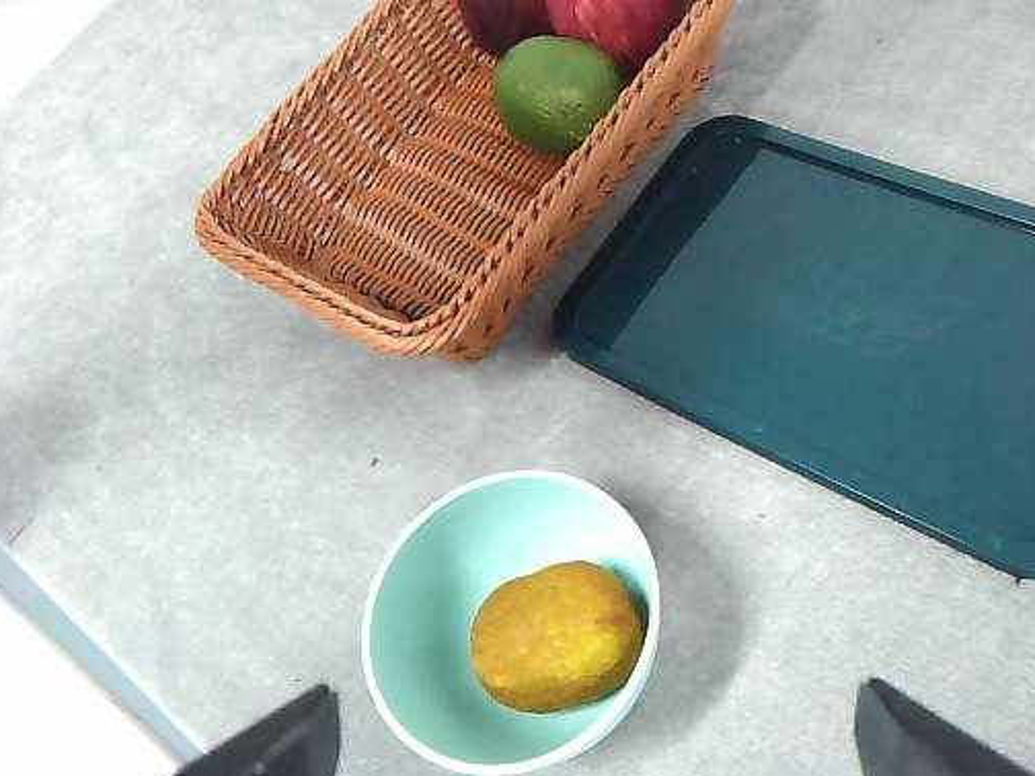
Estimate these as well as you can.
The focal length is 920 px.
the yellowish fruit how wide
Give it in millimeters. Looks like 68 mm.
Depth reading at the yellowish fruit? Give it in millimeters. Roughly 353 mm from the viewpoint.
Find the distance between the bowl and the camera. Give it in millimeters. 383 mm.
